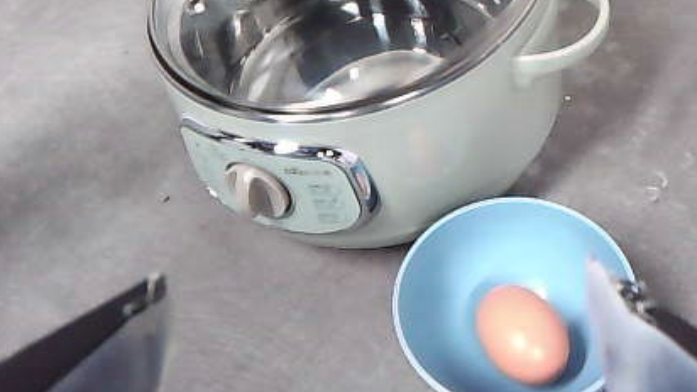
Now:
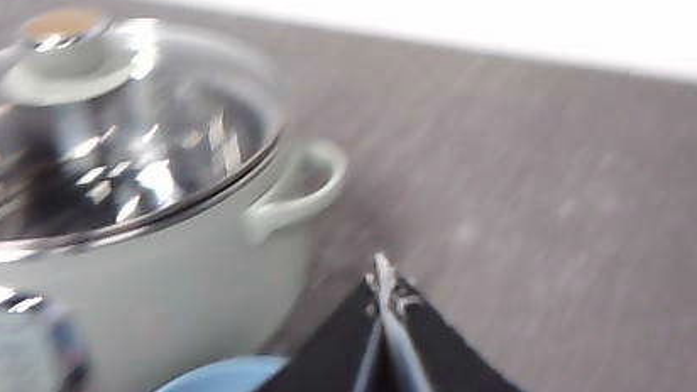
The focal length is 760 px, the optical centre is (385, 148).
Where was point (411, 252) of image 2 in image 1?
[667, 64]
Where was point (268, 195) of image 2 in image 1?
[532, 39]
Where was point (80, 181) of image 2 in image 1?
[338, 3]
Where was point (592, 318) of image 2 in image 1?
out of view
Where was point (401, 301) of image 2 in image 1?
on the gripper
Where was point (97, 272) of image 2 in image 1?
[385, 127]
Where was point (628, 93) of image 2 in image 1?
out of view
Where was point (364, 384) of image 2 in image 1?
on the gripper
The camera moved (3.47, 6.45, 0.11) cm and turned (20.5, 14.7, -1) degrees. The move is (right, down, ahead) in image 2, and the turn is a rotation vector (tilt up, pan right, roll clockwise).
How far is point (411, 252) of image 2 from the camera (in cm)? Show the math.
In image 1: (667, 64)
Lens distortion: small
Without the rotation = (667, 64) rotated by (-20.5, -14.7, 1) degrees = (462, 342)
Shift in y = 342 - 252 = 90 px
Pixels from centre = 342 - 148 = 194 px
Depth = (focal length * move down - pixels from centre * move ahead) / shift = (760 * 6.45 - 194 * 0.11) / 90 = (4902 - 21.34) / 90 = 4880.66 / 90 = 54.2 cm
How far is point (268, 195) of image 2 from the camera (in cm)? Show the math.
In image 1: (532, 39)
Lens distortion: small
Without the rotation = (532, 39) rotated by (-20.5, -14.7, 1) degrees = (333, 316)
Shift in y = 316 - 195 = 121 px
Pixels from centre = 316 - 148 = 168 px
Depth = (focal length * move down - pixels from centre * move ahead) / shift = (760 * 6.45 - 168 * 0.11) / 121 = (4902 - 18.48) / 121 = 4883.52 / 121 = 40.4 cm
